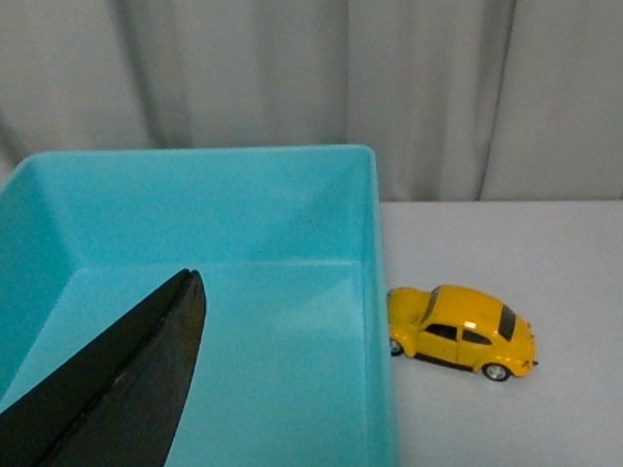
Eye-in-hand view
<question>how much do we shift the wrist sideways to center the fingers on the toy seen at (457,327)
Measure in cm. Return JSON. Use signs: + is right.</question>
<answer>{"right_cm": 3.7}</answer>
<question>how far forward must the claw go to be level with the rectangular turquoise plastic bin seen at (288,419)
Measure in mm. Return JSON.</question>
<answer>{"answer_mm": 153}</answer>
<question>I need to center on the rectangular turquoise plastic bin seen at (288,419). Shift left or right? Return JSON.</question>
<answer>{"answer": "left"}</answer>
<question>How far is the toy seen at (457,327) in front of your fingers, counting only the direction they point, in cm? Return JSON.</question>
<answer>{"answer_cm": 19.4}</answer>
